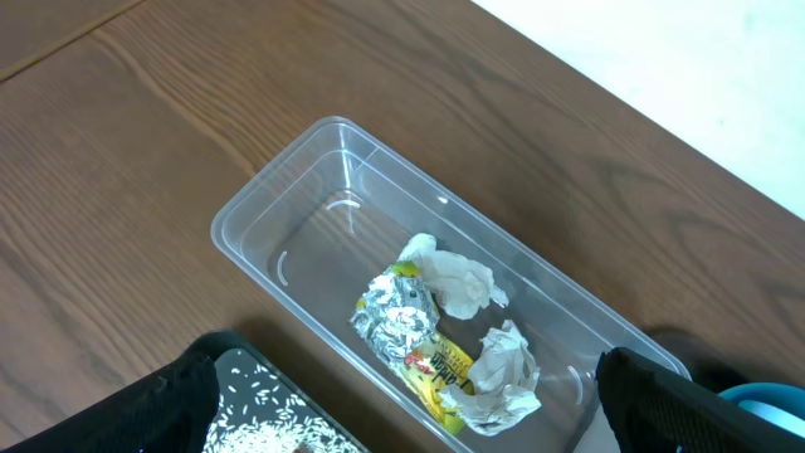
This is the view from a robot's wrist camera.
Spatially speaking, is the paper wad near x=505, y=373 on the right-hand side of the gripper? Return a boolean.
True

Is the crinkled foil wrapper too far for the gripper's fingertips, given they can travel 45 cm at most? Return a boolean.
False

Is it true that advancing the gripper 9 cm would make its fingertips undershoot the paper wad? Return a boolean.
True

